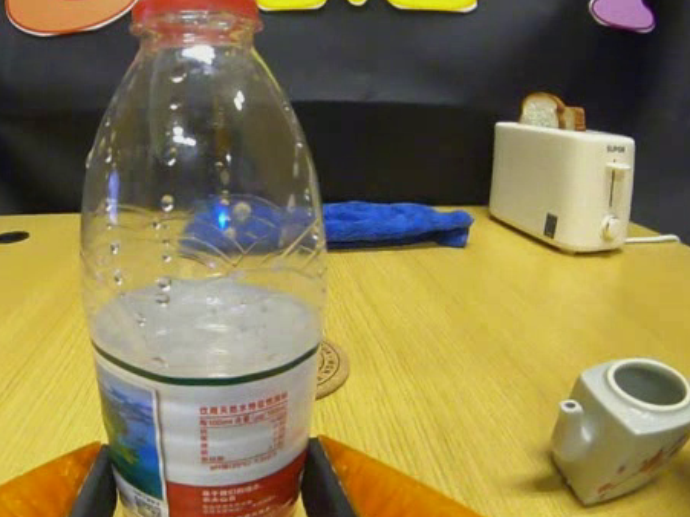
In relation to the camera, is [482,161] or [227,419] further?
[482,161]

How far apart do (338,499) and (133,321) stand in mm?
71

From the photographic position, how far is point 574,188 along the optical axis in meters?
0.502

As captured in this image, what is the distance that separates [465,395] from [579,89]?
633mm

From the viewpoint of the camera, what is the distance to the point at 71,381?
24.6 cm

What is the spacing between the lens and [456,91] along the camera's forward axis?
64.7cm

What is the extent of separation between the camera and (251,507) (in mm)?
111

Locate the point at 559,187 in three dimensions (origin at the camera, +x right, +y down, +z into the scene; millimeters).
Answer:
(249, -88, 517)

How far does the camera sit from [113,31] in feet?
1.867

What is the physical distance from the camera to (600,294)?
424mm

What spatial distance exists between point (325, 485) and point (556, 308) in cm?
33.4

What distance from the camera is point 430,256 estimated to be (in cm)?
50.9

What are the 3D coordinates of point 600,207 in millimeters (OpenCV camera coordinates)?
(297, -62, 503)

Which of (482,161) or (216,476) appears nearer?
(216,476)

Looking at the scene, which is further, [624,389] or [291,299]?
[624,389]

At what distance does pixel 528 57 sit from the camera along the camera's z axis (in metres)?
0.642

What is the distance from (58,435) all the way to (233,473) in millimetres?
156
